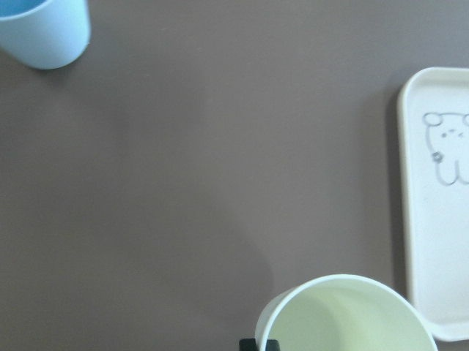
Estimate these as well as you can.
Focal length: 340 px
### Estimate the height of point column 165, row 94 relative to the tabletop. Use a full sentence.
Relative to the tabletop, the height of point column 165, row 94 is 0.000 m.

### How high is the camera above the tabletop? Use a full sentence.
The camera is 0.256 m above the tabletop.

